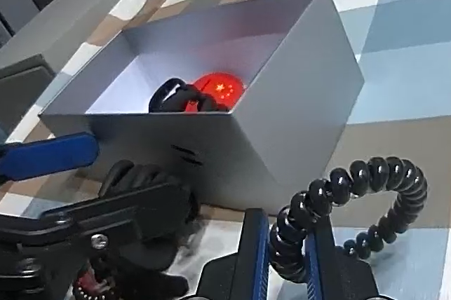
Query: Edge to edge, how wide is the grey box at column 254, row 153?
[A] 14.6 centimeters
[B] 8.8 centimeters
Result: [A]
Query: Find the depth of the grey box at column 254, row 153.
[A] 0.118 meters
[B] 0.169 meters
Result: [B]
